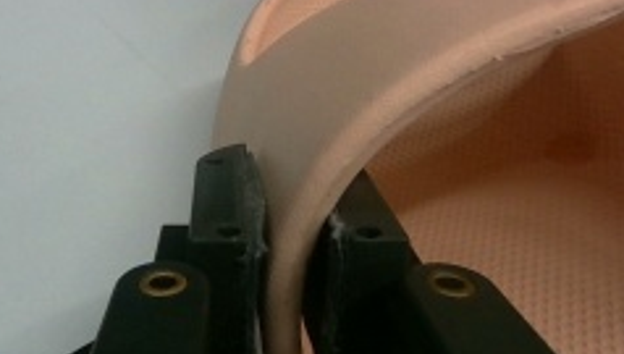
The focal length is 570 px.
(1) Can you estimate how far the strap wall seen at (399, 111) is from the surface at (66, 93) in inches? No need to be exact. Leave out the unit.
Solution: 6
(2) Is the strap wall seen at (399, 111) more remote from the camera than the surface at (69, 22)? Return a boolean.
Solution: false
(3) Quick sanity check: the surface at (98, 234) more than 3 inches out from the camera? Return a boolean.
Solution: true
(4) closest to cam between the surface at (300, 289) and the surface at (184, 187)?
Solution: surface at (300, 289)
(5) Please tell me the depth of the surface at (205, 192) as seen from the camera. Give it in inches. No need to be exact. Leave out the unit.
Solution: 4
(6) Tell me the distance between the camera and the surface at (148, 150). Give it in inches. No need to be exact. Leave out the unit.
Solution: 7
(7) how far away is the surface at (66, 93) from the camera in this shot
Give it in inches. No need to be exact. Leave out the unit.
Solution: 8
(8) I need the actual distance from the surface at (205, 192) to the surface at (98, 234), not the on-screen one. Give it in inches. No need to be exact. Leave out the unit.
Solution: 3
